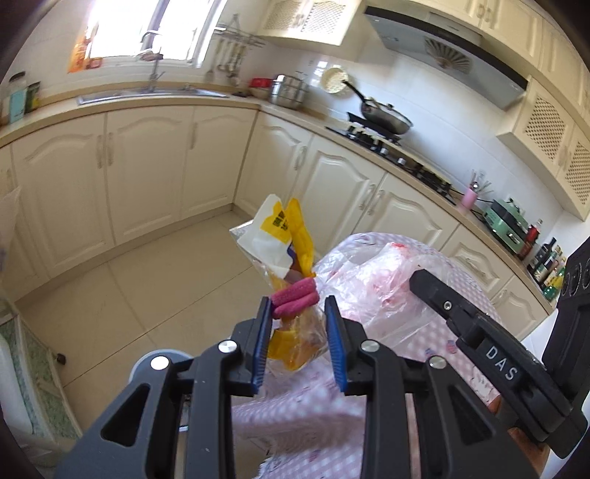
[INFO] the spot at pixel 230,360 camera range: 7.2 centimetres.
[INFO] the spot at pixel 370,198–the spot at pixel 361,121 distance: 43.7 centimetres.
[INFO] the spot at pixel 289,292 observed depth: 10.9 centimetres.
[INFO] distance camera to the spot at pixel 370,198: 100.6 centimetres.
